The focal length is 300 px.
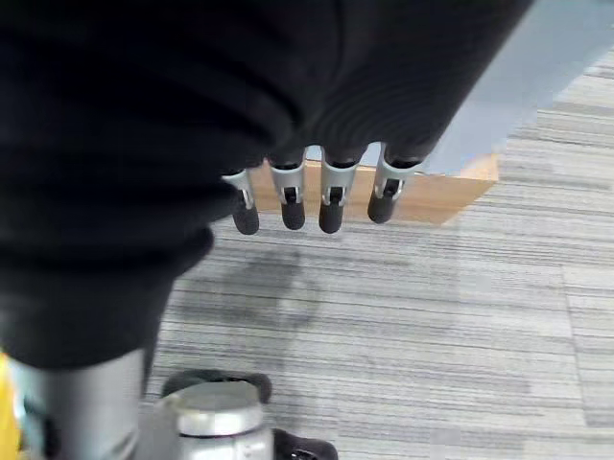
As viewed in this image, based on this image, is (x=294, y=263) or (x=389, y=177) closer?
(x=389, y=177)

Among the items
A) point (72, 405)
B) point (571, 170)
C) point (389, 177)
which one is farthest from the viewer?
point (571, 170)

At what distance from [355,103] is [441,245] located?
631 millimetres

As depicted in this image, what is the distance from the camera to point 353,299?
0.592 m

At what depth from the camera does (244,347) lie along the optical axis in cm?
56.4

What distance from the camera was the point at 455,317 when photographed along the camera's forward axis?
1.945 ft

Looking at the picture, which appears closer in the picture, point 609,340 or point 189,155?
point 189,155

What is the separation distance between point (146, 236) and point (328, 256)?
0.556 meters

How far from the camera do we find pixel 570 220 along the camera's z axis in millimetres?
639

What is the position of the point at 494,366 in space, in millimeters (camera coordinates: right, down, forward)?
(383, 232, 575)

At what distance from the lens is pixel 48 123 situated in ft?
0.143

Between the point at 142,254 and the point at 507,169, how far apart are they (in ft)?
2.649

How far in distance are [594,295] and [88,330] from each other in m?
0.852

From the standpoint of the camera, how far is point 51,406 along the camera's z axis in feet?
0.306

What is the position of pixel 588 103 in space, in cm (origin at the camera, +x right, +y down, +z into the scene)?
(70.4, -33.2, 71.0)

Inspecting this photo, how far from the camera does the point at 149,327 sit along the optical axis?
0.259 ft

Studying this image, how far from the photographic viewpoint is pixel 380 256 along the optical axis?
2.010 ft

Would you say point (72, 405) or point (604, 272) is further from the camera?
point (604, 272)

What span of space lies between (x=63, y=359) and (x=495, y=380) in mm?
701

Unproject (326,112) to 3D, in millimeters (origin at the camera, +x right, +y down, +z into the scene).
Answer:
(8, -30, 68)

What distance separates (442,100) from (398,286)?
57.1 centimetres

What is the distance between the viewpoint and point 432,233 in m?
0.629

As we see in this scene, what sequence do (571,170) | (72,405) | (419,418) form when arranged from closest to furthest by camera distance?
(72,405) < (419,418) < (571,170)
